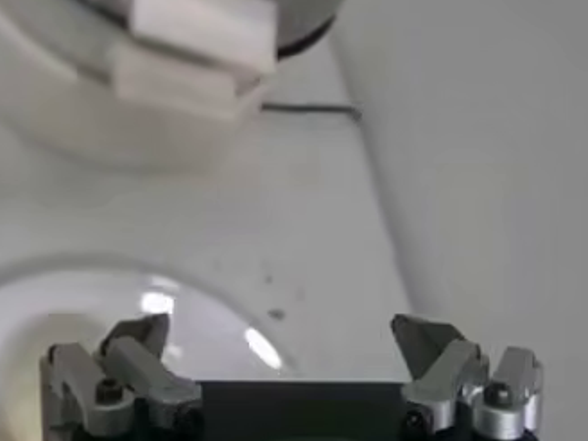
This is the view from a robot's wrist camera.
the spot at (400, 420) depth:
0.154 m
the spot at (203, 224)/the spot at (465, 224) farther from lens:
the spot at (465, 224)
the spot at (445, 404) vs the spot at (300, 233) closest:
the spot at (445, 404)
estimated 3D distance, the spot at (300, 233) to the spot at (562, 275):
0.203 m
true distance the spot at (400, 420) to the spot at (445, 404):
0.012 m
